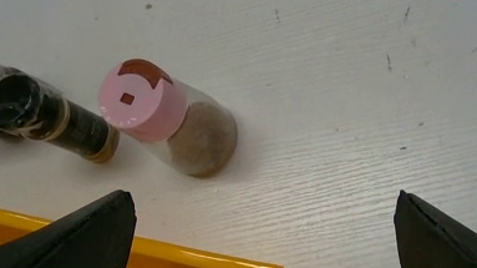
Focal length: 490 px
If you want to line up with the pink-lidded shaker at (166,120), is it a left or a right move?
Answer:
left
how far ahead of the gripper tips is the pink-lidded shaker at (166,120) along its axis
Answer:
approx. 12.7 centimetres
